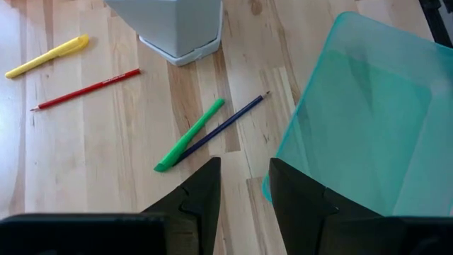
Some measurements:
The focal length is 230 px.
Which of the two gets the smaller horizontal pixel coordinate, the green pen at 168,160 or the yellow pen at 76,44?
the yellow pen

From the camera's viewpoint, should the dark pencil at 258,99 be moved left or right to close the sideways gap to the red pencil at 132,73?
left

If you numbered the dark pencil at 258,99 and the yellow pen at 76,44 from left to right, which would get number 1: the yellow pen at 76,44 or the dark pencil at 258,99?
the yellow pen

